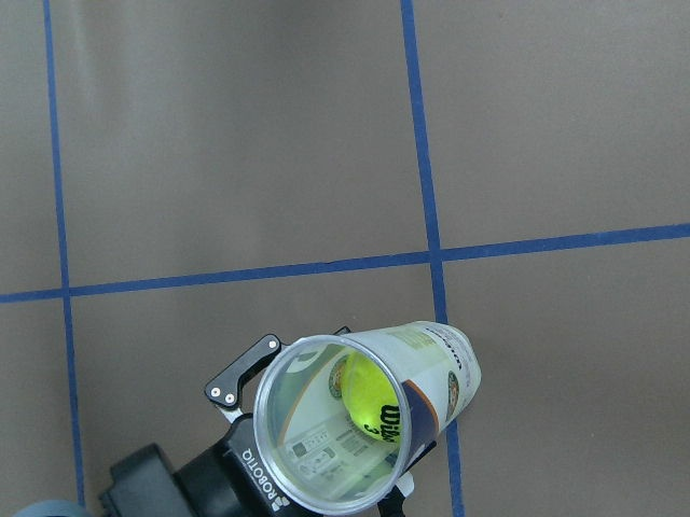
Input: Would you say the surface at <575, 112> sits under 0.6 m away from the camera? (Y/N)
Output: Y
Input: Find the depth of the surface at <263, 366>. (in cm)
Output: 33.6 cm
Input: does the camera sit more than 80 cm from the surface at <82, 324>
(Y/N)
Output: N
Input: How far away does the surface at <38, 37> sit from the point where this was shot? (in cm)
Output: 55.2 cm
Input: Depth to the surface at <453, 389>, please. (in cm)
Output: 29.1 cm
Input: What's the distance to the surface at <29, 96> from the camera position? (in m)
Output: 0.556 m
